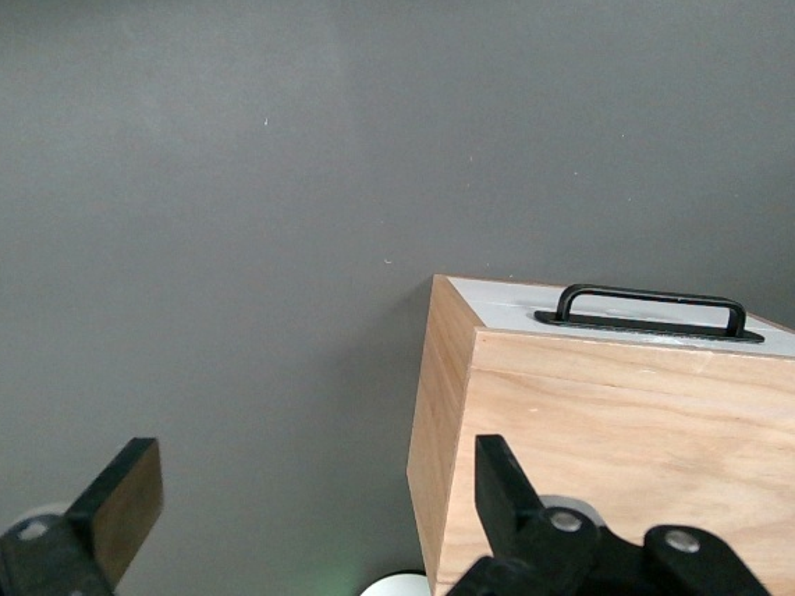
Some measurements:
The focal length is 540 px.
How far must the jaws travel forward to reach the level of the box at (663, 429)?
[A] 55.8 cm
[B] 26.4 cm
[B]
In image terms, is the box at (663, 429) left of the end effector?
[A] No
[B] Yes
[A]
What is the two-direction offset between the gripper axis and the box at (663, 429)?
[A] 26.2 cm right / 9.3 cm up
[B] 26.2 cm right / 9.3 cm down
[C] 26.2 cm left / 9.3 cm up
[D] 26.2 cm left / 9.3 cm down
[B]
